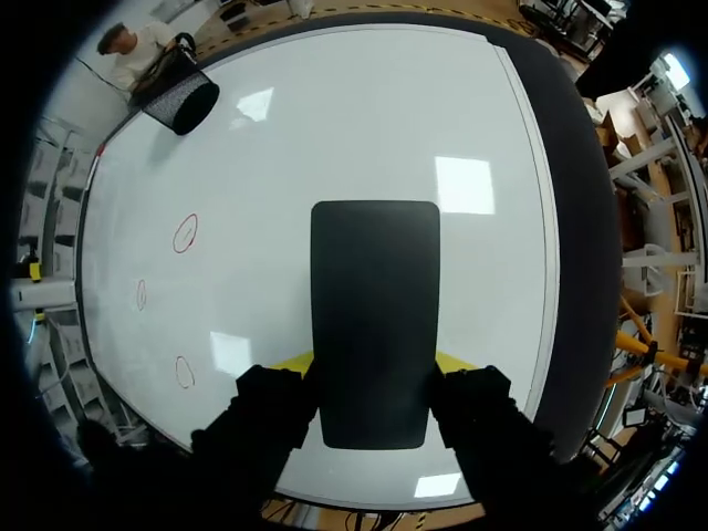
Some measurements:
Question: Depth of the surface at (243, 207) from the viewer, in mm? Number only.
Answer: 175

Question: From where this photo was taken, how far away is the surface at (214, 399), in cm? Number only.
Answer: 17.7

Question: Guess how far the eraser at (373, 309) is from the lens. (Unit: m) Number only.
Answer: 0.087

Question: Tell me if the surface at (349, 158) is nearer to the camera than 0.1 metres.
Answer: nope

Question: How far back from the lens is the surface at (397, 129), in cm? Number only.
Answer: 16.6

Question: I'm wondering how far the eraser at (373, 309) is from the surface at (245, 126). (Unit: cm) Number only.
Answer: 21.9

